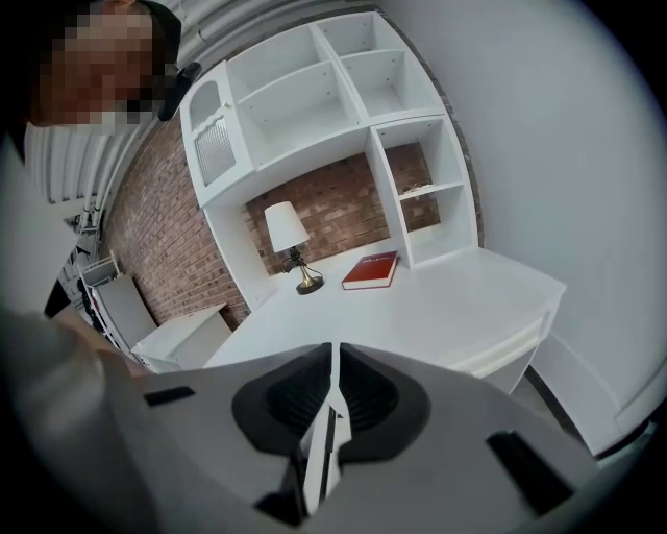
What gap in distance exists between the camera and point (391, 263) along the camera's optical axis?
0.562m

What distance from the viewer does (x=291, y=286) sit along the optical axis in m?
0.807

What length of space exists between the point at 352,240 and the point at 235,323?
3.718ft

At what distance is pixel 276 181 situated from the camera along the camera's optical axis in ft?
2.109

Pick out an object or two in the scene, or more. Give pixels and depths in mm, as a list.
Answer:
- red book (371, 269): 577 mm
- lamp (287, 236): 568 mm

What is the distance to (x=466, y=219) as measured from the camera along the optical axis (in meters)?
0.485

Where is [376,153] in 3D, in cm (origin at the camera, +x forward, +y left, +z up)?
(46.0, -13.2, 38.3)

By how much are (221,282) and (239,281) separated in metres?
0.553

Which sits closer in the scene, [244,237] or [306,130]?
[306,130]

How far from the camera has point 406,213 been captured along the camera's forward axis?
756mm

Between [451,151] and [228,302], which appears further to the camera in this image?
[228,302]

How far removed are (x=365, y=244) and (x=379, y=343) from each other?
597 millimetres

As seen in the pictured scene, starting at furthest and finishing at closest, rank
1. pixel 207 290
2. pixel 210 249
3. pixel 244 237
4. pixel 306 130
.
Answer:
pixel 207 290 → pixel 210 249 → pixel 244 237 → pixel 306 130

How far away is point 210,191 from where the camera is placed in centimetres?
47.7

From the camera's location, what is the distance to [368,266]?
617mm

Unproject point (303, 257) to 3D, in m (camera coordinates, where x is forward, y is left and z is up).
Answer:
(0.878, 0.193, 0.053)

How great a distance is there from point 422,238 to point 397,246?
0.591 ft

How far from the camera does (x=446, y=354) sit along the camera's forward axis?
0.223 m
